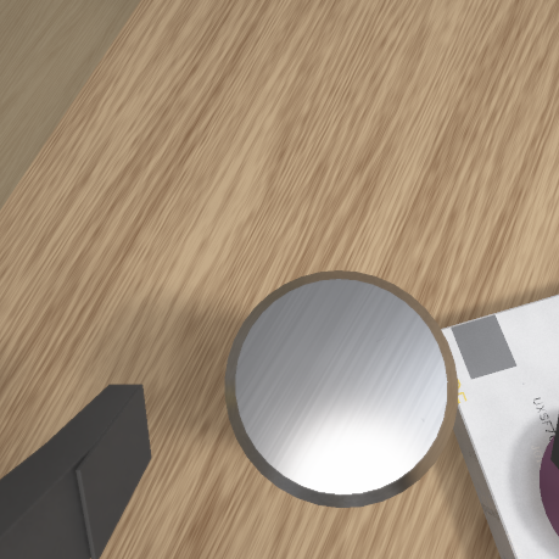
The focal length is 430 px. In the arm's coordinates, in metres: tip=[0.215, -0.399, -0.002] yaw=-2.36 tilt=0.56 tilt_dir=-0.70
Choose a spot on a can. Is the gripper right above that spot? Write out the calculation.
Can: at (341, 389)
Spot straight below the gripper: (346, 420)
Offset right in the image ≈ -0.001 m
Offset up in the image ≈ 0.008 m
Image right, in the arm's axes = (cos(yaw), sin(yaw)) = (cos(-2.36), sin(-2.36)) = (-0.710, -0.704)
Image up, in the arm's axes = (-sin(yaw), cos(yaw)) = (0.704, -0.710)
Move = offset right · image right + offset up · image up = -0.001 · (-0.710, -0.704) + 0.008 · (0.704, -0.710) = (0.006, -0.005) m
New position = tip + move = (0.215, -0.399) + (0.006, -0.005) = (0.221, -0.404) m
Distance to move = √(0.006² + (-0.005)²) = 0.008 m
Lined up (within 0.02 m)? 0.008 < 0.02, so yes
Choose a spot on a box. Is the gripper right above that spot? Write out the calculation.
Box: at (525, 393)
Spot straight below the gripper: (346, 420)
Offset right in the image ≈ 0.088 m
Offset up in the image ≈ 0.011 m
Image right, in the arm's axes = (cos(yaw), sin(yaw)) = (cos(-2.36), sin(-2.36)) = (-0.710, -0.704)
Image up, in the arm's axes = (-sin(yaw), cos(yaw)) = (0.704, -0.710)
Move = offset right · image right + offset up · image up = 0.088 · (-0.710, -0.704) + 0.011 · (0.704, -0.710) = (-0.055, -0.070) m
New position = tip + move = (0.215, -0.399) + (-0.055, -0.070) = (0.160, -0.469) m
Distance to move = √((-0.055)² + (-0.070)²) = 0.089 m
Lined up (within 0.02 m)? 0.089 ≥ 0.02, so no
